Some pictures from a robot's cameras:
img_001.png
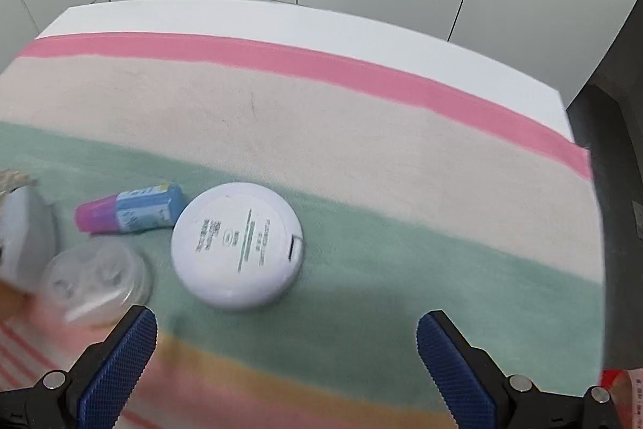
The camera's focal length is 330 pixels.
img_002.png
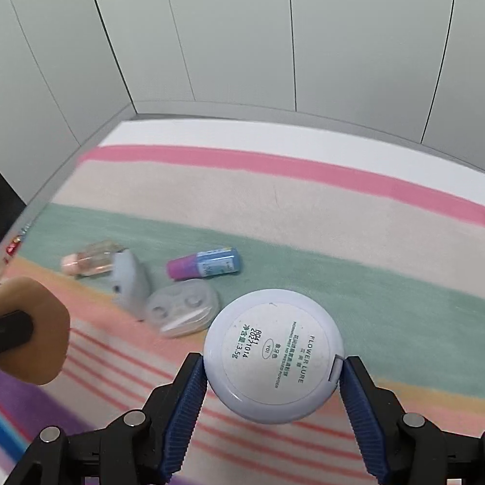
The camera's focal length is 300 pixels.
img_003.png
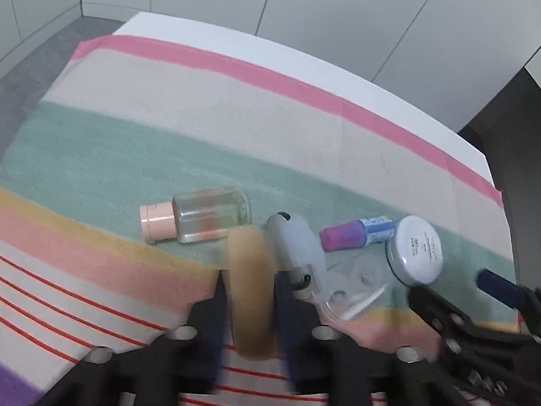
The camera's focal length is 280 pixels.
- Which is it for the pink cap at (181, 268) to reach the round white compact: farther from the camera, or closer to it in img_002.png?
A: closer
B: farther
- A: closer
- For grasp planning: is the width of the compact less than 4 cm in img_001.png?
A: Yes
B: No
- B: No
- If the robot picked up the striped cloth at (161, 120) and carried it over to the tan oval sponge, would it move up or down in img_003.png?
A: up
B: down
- B: down
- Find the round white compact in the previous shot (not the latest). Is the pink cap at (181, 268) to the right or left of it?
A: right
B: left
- B: left
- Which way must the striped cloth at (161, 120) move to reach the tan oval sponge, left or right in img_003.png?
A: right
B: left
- A: right
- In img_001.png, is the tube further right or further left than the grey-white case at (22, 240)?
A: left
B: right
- B: right
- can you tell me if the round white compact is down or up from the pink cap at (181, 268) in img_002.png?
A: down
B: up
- A: down
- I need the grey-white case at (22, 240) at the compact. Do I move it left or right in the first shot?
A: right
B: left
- A: right
